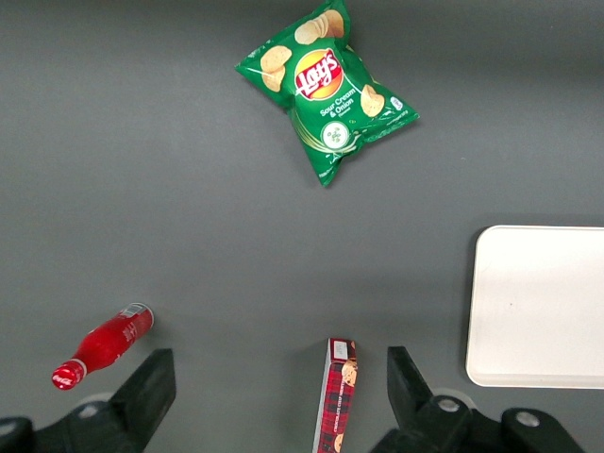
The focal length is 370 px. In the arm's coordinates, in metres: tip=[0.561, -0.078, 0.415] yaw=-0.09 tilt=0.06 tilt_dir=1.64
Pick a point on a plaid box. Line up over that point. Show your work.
Plaid box: at (337, 395)
Where the gripper would land: (298, 235)
Offset right in the image ~ 0.055 m
Offset up in the image ~ -0.217 m
Image right, in the arm's axes = (cos(yaw), sin(yaw)) = (cos(-0.09), sin(-0.09)) = (0.996, -0.090)
Image up, in the arm's axes = (-sin(yaw), cos(yaw)) = (0.090, 0.996)
Move = offset right * image right + offset up * image up = 0.055 * (0.996, -0.090) + (-0.217) * (0.090, 0.996) = (0.035, -0.221) m
New position = tip + move = (0.561, -0.078) + (0.035, -0.221) = (0.596, -0.299) m
Length of the move = sqrt(0.035**2 + (-0.221)**2) = 0.224 m
Lined up to begin with (within 0.02 m)? 0.224 >= 0.02, so no
